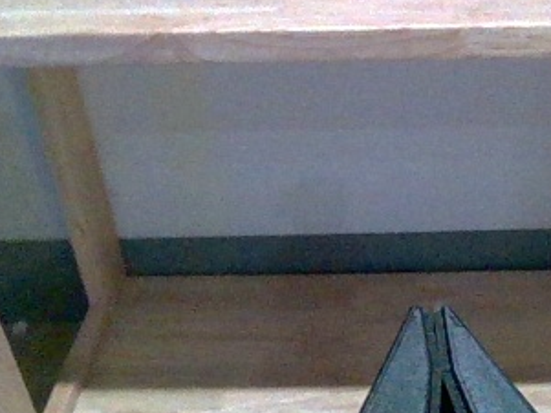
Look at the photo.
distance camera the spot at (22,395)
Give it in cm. Maybe 60.9 cm.
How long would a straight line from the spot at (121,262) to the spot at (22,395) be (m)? About 0.254 m, straight-line.
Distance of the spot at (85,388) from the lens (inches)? It's about 28.7 in away.
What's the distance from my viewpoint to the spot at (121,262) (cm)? 84.6 cm from the camera.
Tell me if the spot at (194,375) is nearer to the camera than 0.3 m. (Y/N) N
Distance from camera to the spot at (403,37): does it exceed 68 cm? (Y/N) N
